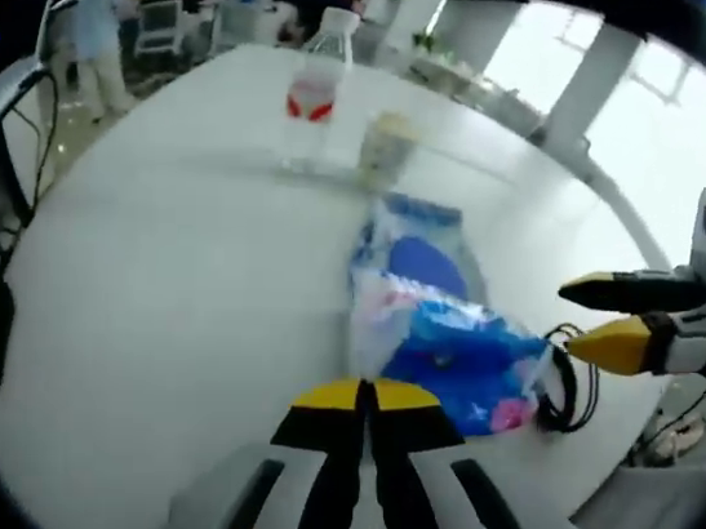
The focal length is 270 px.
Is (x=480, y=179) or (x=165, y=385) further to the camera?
(x=480, y=179)

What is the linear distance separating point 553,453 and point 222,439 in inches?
10.83

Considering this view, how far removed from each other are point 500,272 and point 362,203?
0.18 meters

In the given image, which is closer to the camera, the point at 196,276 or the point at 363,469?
the point at 363,469

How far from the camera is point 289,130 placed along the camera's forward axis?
23.9 cm

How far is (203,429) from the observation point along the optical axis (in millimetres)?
118

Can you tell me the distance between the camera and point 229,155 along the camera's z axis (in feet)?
0.87

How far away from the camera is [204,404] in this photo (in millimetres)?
127

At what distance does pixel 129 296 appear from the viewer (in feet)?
0.47

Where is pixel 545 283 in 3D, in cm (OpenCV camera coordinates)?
(26.4, 2.6, 30.9)

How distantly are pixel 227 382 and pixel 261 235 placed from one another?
0.390 feet

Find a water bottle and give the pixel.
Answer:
(315,96)

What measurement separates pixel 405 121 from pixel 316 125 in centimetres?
10.6

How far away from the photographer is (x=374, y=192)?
0.29 m

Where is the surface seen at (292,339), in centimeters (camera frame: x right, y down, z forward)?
(-4.0, 4.9, 17.0)

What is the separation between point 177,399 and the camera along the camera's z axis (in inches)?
4.80

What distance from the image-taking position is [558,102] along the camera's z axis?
6.496 feet

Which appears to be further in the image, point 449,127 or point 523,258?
point 449,127
